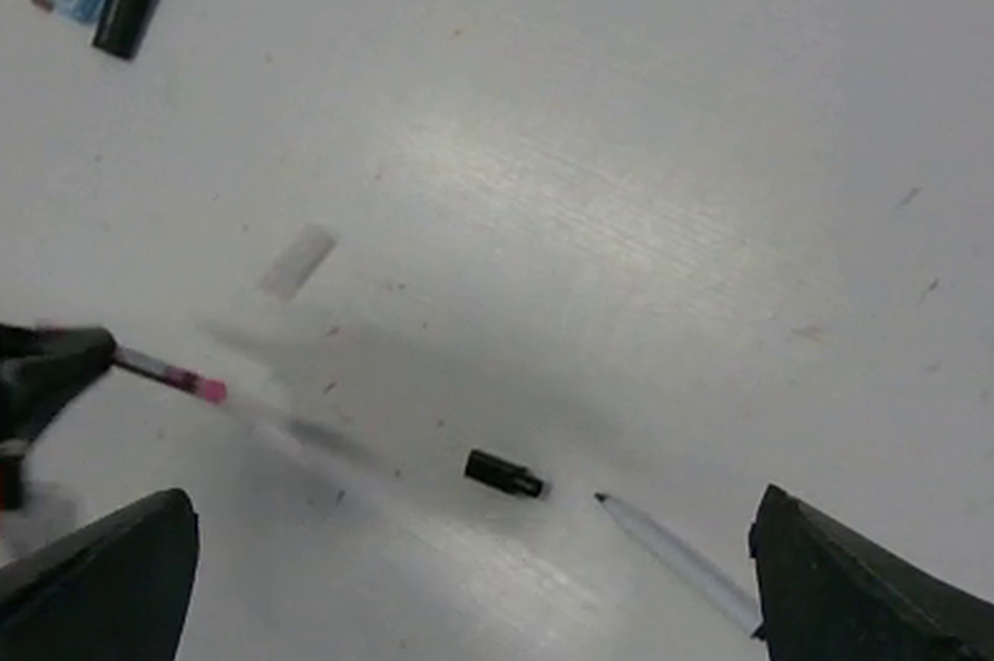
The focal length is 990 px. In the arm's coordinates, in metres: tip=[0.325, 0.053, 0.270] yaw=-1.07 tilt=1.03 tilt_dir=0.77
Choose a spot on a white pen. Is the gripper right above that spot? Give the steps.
White pen: at (639, 524)
Where the gripper would land: (773, 496)
Offset right in the picture ≈ -0.053 m
Offset up in the picture ≈ -0.012 m
Picture right, in the arm's axes = (cos(yaw), sin(yaw)) = (cos(-1.07), sin(-1.07)) = (0.480, -0.877)
Picture up, in the arm's axes = (-sin(yaw), cos(yaw)) = (0.877, 0.480)
Move = offset right × picture right + offset up × picture up = -0.053 × (0.480, -0.877) + (-0.012) × (0.877, 0.480) = (-0.036, 0.041) m
Goal = tip + move = (0.325, 0.053) + (-0.036, 0.041) = (0.289, 0.094) m
Distance to move = √((-0.036)² + 0.041²) = 0.055 m
Lined up (within 0.02 m)? 0.055 ≥ 0.02, so no
